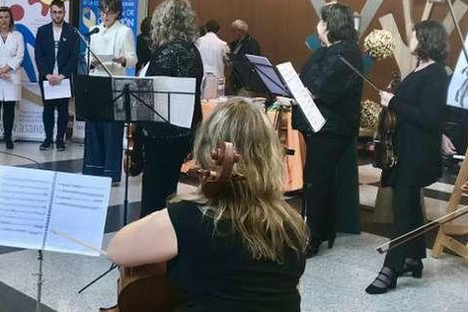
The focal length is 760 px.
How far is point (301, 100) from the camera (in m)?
4.098
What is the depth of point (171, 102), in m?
4.014
